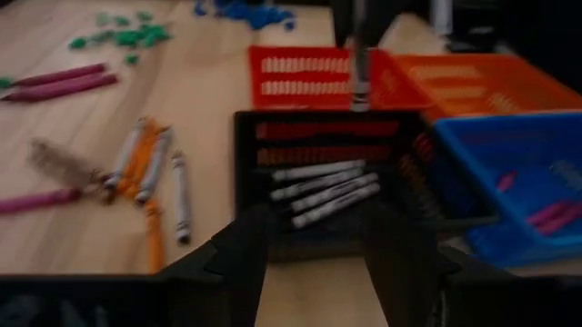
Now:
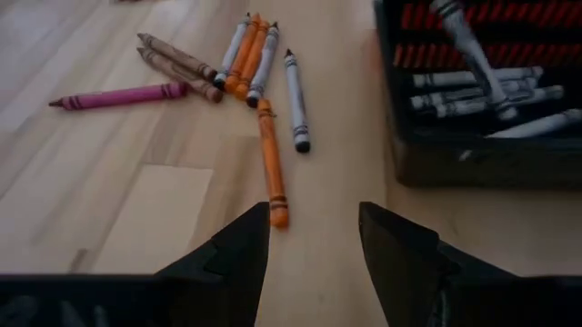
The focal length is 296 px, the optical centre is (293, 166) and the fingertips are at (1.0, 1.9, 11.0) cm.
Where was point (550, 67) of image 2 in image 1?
[369, 159]
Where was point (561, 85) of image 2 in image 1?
[377, 174]
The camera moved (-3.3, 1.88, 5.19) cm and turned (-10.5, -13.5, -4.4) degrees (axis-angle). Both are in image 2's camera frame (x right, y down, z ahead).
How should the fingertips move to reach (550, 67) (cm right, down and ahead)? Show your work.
Same point in image 1: (369, 159)
Lens distortion: small
Without the rotation = (369, 159) rotated by (10.5, 13.5, 4.4) degrees = (455, 110)
Disparity in x = 455 − 550 = -95 px
Pixels from centre = 455 − 293 = 162 px
Depth = (focal length × move right − pixels from centre × move ahead) ÷ disparity = (296 × (-3.3) − 162 × 5.19) ÷ (-95) = (-976.8 − 840.78) ÷ (-95) = -1817.58 ÷ (-95) = 19.1 cm
Right of the camera ≈ 16.9 cm
Down from the camera ≈ -6.5 cm
From the fingertips = (right, down, depth) − fingertips = (16.9, -6.5, 19.1) − (1.0, 1.9, 11.0) = (15.9, -8.4, 8.1) cm
Between the fingers? no
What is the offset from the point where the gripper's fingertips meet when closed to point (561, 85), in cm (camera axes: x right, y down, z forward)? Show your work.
Same point in image 1: (377, 174)
Lens distortion: small
Without the rotation = (377, 174) rotated by (10.5, 13.5, 4.4) degrees = (462, 127)
Disparity in x = 462 − 561 = -99 px
Pixels from centre = 462 − 293 = 169 px
Depth = (focal length × move right − pixels from centre × move ahead) ÷ disparity = (296 × (-3.3) − 169 × 5.19) ÷ (-99) = (-976.8 − 877.11) ÷ (-99) = -1853.91 ÷ (-99) = 18.7 cm
Right of the camera ≈ 17.2 cm
Down from the camera ≈ -5.2 cm
From the fingertips = (right, down, depth) − fingertips = (17.2, -5.2, 18.7) − (1.0, 1.9, 11.0) = (16.2, -7.1, 7.7) cm
Between the fingers? no
